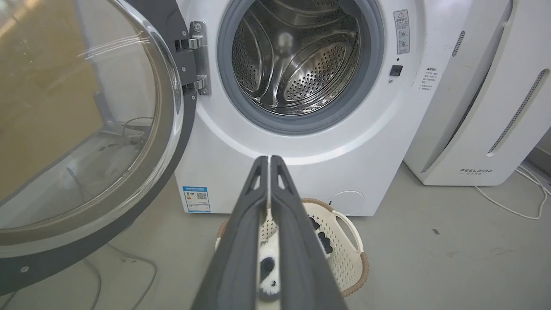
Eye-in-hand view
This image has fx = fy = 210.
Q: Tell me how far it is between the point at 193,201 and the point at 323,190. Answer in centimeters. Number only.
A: 39
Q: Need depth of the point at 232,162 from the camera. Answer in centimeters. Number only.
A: 55
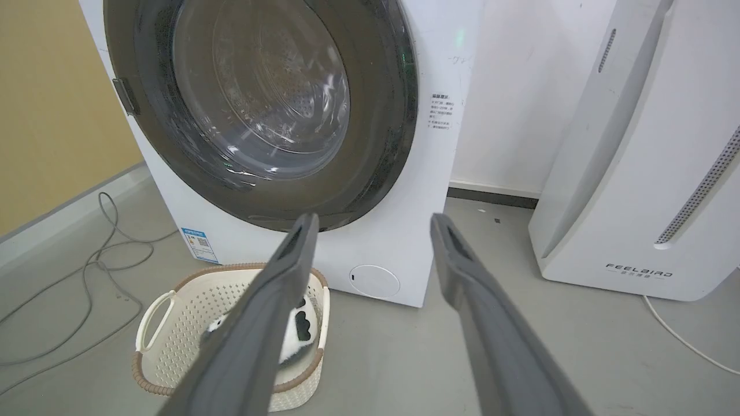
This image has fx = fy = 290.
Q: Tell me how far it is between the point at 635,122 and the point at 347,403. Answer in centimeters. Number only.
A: 71
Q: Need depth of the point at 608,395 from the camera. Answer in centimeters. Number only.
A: 52
